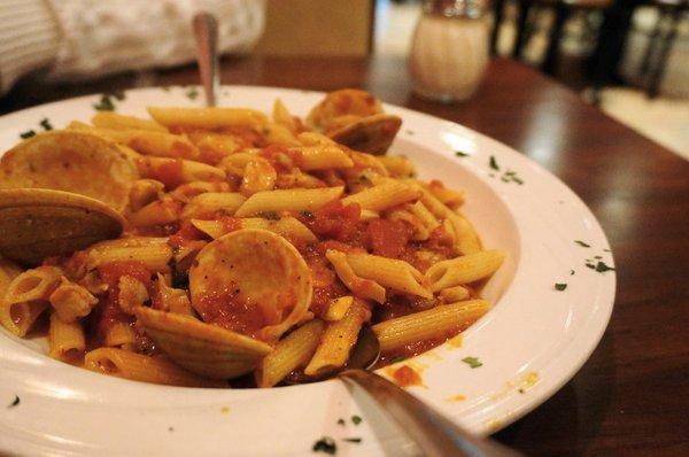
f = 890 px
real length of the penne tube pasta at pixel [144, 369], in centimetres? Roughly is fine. Roughly 5 cm
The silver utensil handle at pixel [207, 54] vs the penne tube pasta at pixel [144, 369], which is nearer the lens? The penne tube pasta
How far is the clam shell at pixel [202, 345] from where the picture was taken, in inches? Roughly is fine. Roughly 11 in
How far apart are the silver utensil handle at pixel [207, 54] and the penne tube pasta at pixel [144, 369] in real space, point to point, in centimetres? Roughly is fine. Roughly 24 cm
